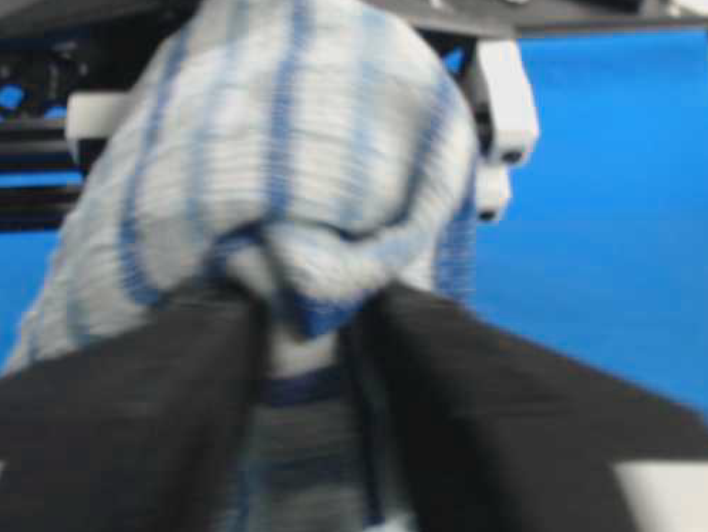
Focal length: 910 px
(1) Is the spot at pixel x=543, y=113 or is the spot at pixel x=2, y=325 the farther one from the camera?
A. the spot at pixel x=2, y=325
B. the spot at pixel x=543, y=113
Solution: B.
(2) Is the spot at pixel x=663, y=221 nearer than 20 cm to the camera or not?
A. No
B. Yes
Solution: A.
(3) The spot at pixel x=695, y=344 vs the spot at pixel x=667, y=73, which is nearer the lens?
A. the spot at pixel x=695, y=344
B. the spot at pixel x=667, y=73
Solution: A.
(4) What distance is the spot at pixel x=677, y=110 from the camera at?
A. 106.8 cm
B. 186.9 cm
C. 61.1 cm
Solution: C.
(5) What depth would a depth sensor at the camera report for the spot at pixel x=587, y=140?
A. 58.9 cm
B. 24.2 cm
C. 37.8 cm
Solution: A.
